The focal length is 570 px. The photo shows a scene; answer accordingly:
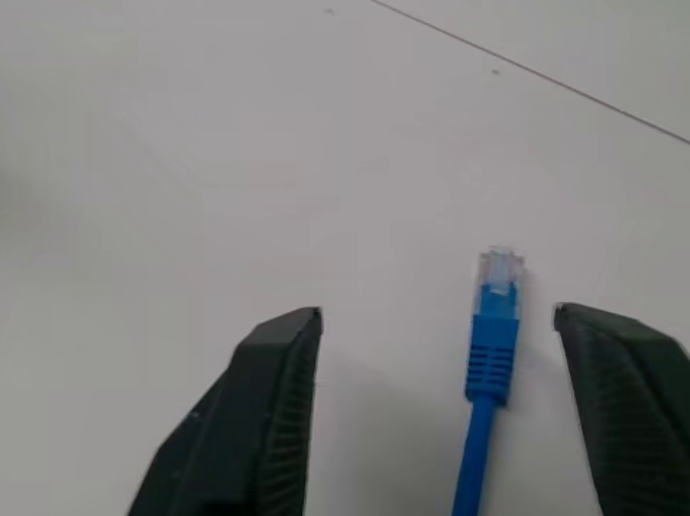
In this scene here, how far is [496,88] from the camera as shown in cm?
20.6

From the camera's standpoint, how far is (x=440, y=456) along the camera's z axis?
121 millimetres

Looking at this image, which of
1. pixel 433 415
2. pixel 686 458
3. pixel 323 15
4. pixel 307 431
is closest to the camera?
pixel 686 458

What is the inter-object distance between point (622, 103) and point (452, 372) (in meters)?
0.132

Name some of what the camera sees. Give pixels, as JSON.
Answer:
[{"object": "blue Ethernet cable", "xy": [483, 418]}]

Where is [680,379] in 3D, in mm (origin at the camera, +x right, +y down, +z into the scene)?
(41, 15, 67)

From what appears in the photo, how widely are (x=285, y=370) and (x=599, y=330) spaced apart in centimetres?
4.5

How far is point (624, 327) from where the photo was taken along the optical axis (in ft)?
0.265

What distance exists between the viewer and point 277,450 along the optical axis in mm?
66

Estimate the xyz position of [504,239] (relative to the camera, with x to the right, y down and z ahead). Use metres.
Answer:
(0.045, -0.005, 0.160)

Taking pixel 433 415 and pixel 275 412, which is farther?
pixel 433 415

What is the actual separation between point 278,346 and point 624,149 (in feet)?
0.521

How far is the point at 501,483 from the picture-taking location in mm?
118

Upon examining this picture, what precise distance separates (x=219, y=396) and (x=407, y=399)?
68 millimetres

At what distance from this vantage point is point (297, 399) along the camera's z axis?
7.7cm

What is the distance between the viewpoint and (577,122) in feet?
0.641

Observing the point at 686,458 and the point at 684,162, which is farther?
the point at 684,162

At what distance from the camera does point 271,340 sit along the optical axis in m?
0.081
